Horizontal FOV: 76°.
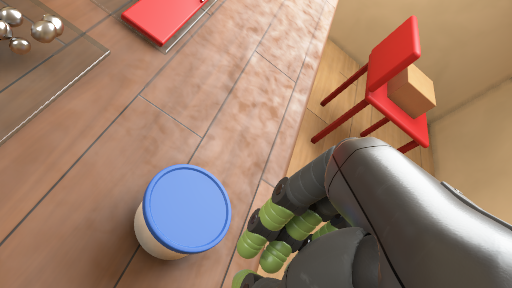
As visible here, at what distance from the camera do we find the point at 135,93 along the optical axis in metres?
0.509

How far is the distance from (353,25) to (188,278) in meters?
2.564

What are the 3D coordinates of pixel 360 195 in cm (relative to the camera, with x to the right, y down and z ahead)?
(3.4, 1.7, 10.6)

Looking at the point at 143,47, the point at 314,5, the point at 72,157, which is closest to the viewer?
the point at 72,157

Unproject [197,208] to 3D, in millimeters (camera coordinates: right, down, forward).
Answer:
(-69, 76, 391)

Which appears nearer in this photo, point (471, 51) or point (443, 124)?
point (471, 51)

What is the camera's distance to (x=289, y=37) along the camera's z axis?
0.852 m

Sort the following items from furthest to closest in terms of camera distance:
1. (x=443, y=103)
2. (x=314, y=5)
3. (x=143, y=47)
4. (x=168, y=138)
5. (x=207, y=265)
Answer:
(x=443, y=103), (x=314, y=5), (x=143, y=47), (x=168, y=138), (x=207, y=265)

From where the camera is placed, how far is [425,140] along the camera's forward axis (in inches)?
65.78

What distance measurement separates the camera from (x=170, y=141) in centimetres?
50.1

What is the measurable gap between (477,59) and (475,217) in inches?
116.74

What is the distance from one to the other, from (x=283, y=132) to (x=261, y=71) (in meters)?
0.152

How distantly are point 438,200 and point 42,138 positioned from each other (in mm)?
441

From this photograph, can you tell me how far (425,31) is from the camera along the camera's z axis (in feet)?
8.052

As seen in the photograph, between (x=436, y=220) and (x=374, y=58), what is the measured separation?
1796 millimetres

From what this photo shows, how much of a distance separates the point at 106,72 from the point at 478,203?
235.2cm

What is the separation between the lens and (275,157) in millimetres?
609

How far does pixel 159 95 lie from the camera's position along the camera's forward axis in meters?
0.532

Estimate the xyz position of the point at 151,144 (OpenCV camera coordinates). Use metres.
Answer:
(-0.152, 0.001, 0.481)

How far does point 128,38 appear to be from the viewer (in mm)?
555

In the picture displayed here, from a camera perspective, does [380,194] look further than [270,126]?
No

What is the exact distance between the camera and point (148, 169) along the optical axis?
18.08 inches

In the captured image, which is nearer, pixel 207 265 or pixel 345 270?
pixel 345 270
